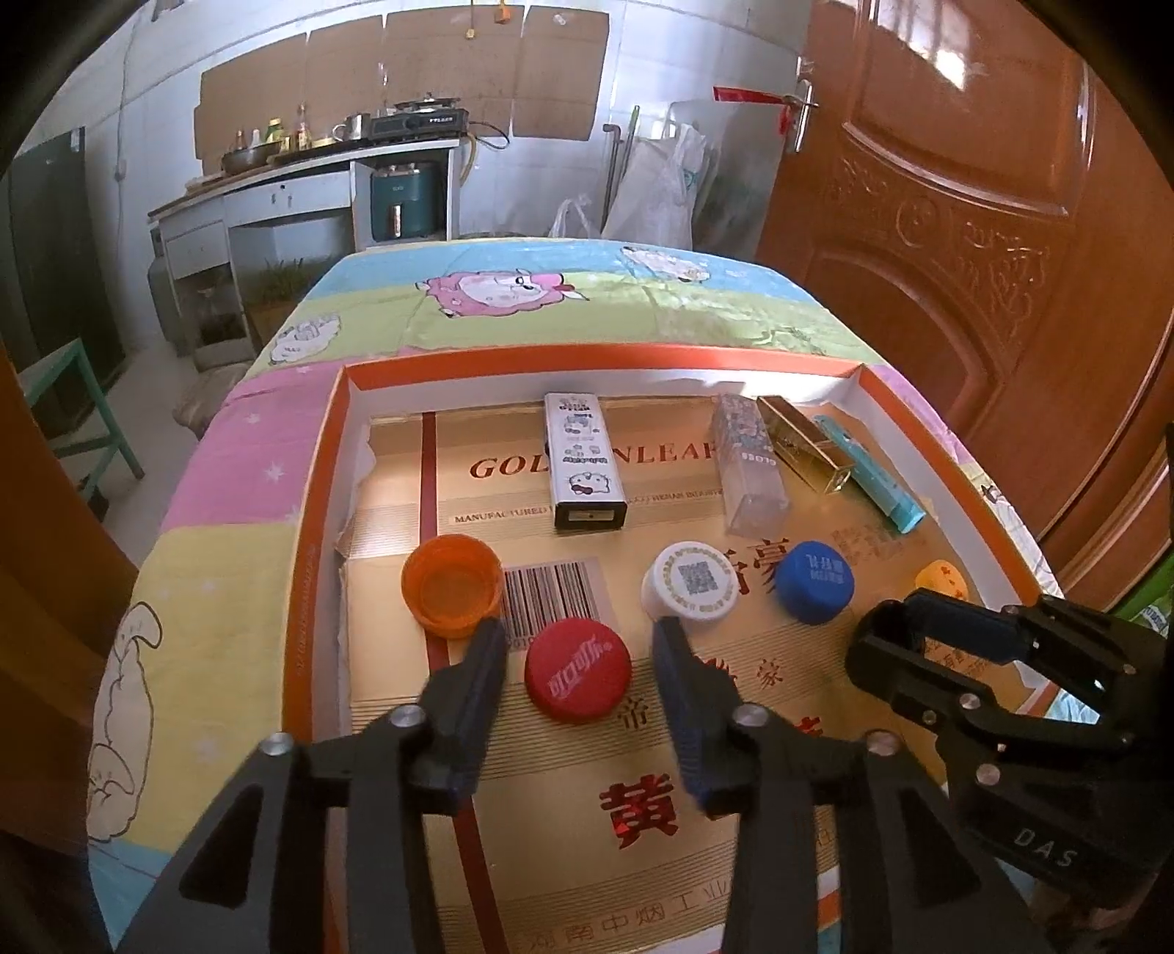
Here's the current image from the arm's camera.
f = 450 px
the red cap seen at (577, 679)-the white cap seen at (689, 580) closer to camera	the red cap
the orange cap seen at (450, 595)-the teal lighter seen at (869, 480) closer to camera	the orange cap
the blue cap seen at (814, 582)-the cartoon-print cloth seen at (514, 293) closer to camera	the blue cap
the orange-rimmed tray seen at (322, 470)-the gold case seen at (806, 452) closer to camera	the orange-rimmed tray
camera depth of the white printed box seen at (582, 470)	164mm
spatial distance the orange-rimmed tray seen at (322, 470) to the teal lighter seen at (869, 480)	240mm
